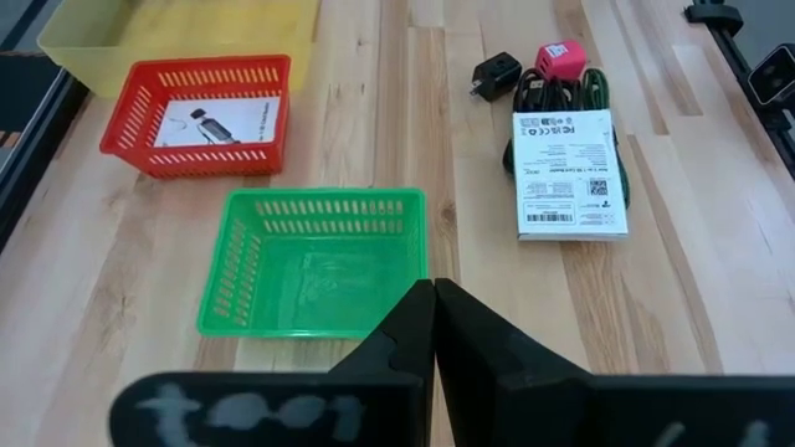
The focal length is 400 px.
<question>Lateral shift needed to align the end effector with the red basket at (250, 76)?
(A) right: 15.6 centimetres (B) left: 15.6 centimetres</question>
<answer>B</answer>
<question>in my own camera frame should I move up or down so I'm pointing straight at the red basket at (250, 76)
(A) down (B) up</question>
<answer>B</answer>
<question>What's the approach distance from the fingertips to the red basket at (250, 76)?
(A) 14.8 centimetres (B) 31.4 centimetres</question>
<answer>B</answer>
